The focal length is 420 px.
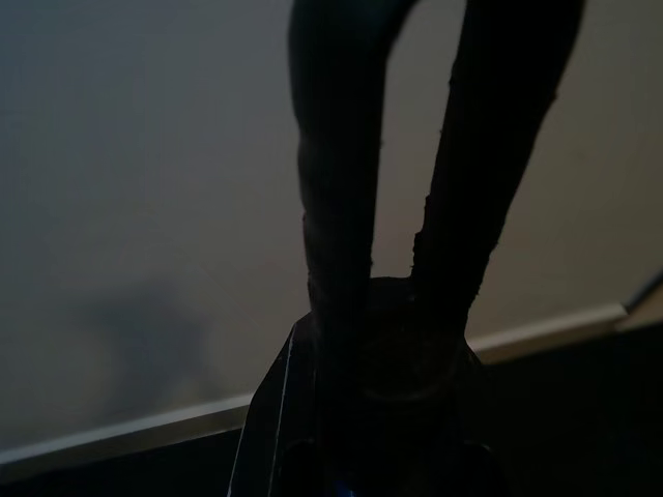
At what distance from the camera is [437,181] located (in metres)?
0.061

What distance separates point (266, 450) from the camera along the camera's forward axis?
0.062 m

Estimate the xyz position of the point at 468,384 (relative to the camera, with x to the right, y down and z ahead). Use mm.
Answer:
(23, 23, 69)

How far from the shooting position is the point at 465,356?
0.244 ft

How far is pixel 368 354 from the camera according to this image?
68 millimetres

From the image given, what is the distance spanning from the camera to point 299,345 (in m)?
0.079

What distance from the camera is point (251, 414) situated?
68mm

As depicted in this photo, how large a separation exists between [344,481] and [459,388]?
0.028 m

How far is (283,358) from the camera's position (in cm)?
7.7

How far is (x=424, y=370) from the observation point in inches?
2.62

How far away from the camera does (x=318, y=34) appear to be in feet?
0.140

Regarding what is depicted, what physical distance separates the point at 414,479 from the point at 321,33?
0.239 ft

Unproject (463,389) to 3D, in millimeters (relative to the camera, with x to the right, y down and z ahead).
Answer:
(21, 24, 68)

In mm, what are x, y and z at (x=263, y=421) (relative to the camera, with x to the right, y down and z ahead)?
(-11, 28, 67)
